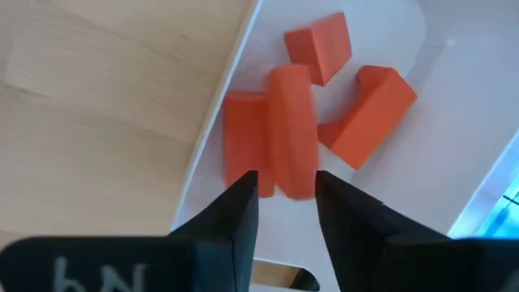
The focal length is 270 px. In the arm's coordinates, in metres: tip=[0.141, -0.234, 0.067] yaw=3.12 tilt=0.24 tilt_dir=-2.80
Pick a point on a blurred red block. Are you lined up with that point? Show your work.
Blurred red block: pixel (291, 130)
Going straight down, the gripper lands at: (257, 156)
Error right in the image ~ 0.011 m
Error up in the image ~ 0.019 m
Image right, in the arm's axes = (cos(yaw), sin(yaw)) = (cos(3.12), sin(3.12)) = (-1.000, 0.022)
Image up, in the arm's axes = (-sin(yaw), cos(yaw)) = (-0.022, -1.000)
Move = error right * image right + error up * image up = 0.011 * (-1.000, 0.022) + 0.019 * (-0.022, -1.000) = (-0.011, -0.019) m
New position = tip + move = (0.141, -0.234) + (-0.011, -0.019) = (0.130, -0.253) m
Distance to move = sqrt((-0.011)**2 + (-0.019)**2) = 0.022 m
Lined up (within 0.02 m)? 0.022 >= 0.02, so no
